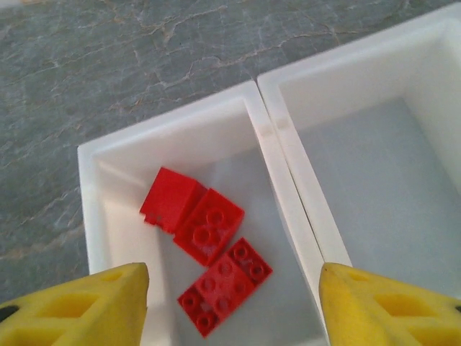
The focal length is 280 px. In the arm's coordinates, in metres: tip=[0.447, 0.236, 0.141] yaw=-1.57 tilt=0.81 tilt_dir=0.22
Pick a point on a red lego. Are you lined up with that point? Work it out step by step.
Red lego: at (212, 223)
Spot straight below the gripper: (268, 271)
Gap right in the image ≈ -0.038 m
Gap up in the image ≈ 0.033 m
Image right, in the arm's axes = (cos(yaw), sin(yaw)) = (cos(-1.57), sin(-1.57)) = (0.001, -1.000)
Image up, in the arm's axes = (-sin(yaw), cos(yaw)) = (1.000, 0.001)
Move = gap right * image right + gap up * image up = -0.038 * (0.001, -1.000) + 0.033 * (1.000, 0.001) = (0.033, 0.038) m
Target = tip + move = (0.447, 0.236) + (0.033, 0.038) = (0.480, 0.274) m
Length of the move = sqrt(0.033^2 + 0.038^2) = 0.050 m
Lined up (within 0.02 m)? 0.050 >= 0.02, so no
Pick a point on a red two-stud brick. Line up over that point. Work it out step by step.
Red two-stud brick: at (175, 194)
Spot straight below the gripper: (268, 271)
Gap right in the image ≈ -0.063 m
Gap up in the image ≈ 0.053 m
Image right, in the arm's axes = (cos(yaw), sin(yaw)) = (cos(-1.57), sin(-1.57)) = (0.001, -1.000)
Image up, in the arm's axes = (-sin(yaw), cos(yaw)) = (1.000, 0.001)
Move = gap right * image right + gap up * image up = -0.063 * (0.001, -1.000) + 0.053 * (1.000, 0.001) = (0.053, 0.063) m
Target = tip + move = (0.447, 0.236) + (0.053, 0.063) = (0.500, 0.299) m
Length of the move = sqrt(0.053^2 + 0.063^2) = 0.082 m
Lined up before the move (within 0.02 m)? 0.082 >= 0.02, so no
